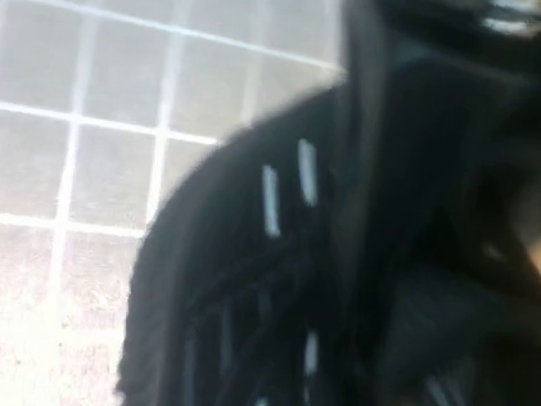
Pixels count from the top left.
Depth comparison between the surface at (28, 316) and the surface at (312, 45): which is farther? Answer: The more distant is the surface at (312, 45).
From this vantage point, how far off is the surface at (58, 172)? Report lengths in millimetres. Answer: Around 349 mm.
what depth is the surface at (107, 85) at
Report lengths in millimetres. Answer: Estimated at 357 mm.
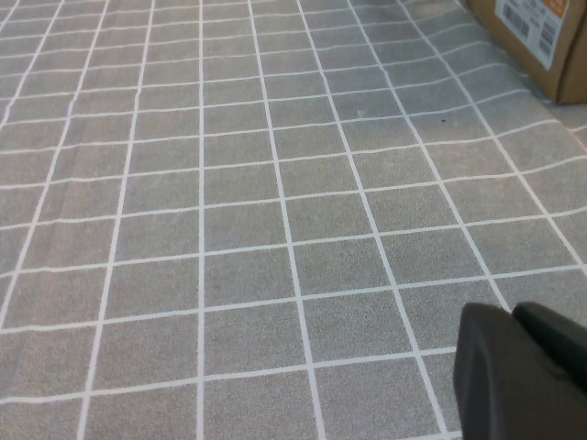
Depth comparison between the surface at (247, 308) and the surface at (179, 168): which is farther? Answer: The more distant is the surface at (179, 168).
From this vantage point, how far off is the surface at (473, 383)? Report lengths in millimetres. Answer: Around 84 mm.
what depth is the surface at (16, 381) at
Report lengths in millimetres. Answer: Estimated at 244 mm.
